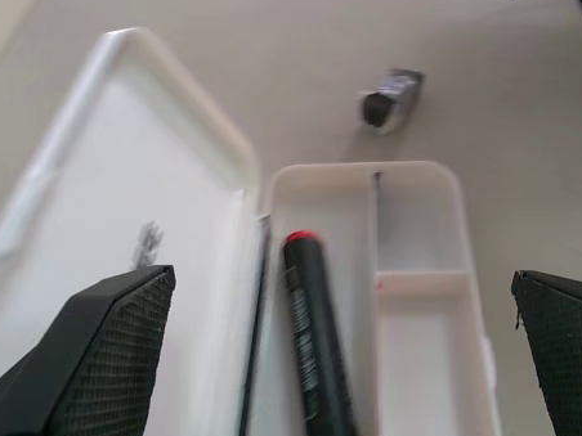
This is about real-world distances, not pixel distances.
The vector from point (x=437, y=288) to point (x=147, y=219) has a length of 0.115m.
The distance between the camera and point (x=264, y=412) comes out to 0.183m.
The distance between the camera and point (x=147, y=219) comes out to 0.179m.
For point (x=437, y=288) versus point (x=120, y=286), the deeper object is point (x=437, y=288).
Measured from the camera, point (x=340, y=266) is 0.220m away.
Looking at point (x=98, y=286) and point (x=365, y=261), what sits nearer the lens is point (x=98, y=286).
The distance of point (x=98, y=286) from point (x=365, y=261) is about 0.150m.
